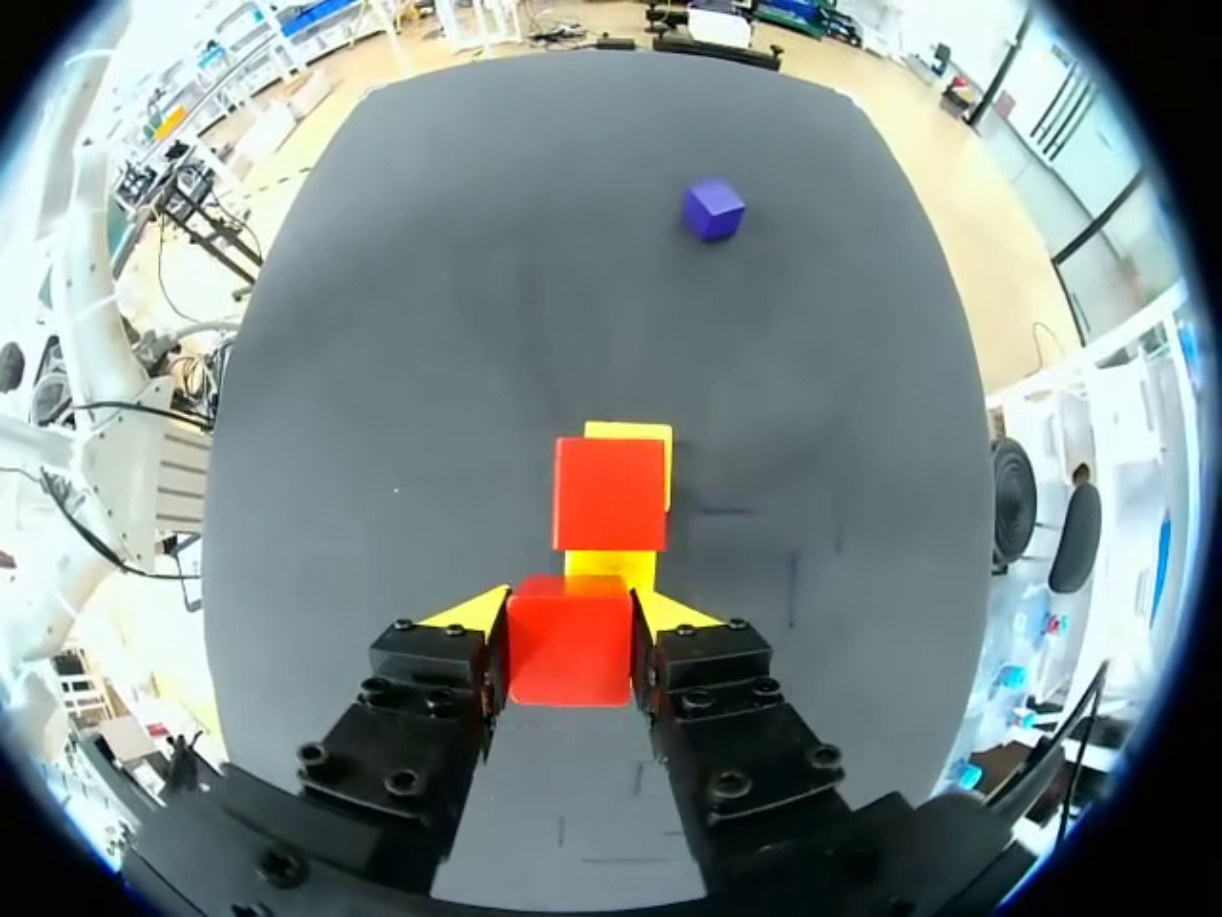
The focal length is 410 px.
Looking at the red cube near (613, 495), how wide is it?
I'd put it at 3.0 centimetres.
Depth to the held cube near (568, 646), please.
I'd say 8.9 centimetres.
closest to cam between the red cube near (613, 495) and the purple cube near (715, 209)?
The red cube.
